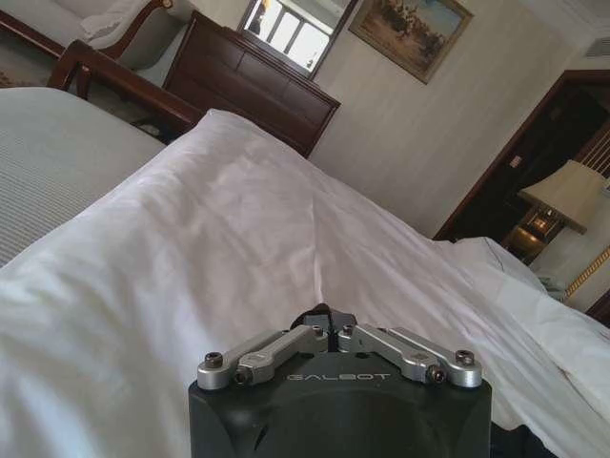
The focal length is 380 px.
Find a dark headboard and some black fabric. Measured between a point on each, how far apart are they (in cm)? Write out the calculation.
Dark headboard: at (219, 71), depth ~ 259.1 cm
Black fabric: at (518, 443), depth ~ 48.4 cm
Gap in the image plane ~ 165.5 cm
Depth gap = 259.1 - 48.4 = 210.7 cm
Distance = sqrt(gap in the image plane**2 + depth gap**2) = sqrt(165.5**2 + 210.7**2) = 267.9 cm
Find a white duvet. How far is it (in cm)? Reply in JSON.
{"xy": [230, 236], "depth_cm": 55.8}
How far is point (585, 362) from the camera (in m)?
0.876
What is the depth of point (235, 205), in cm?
66.7
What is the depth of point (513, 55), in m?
3.116
